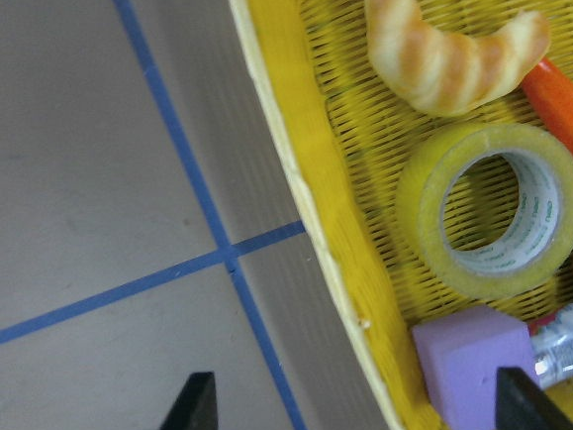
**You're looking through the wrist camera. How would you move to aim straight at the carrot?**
right by 0.153 meters, up by 0.106 meters

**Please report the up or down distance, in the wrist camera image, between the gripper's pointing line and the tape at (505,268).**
up by 0.006 meters

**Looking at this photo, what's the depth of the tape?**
approximately 0.303 meters

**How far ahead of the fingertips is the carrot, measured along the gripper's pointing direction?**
approximately 0.157 meters

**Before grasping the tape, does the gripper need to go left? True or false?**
false

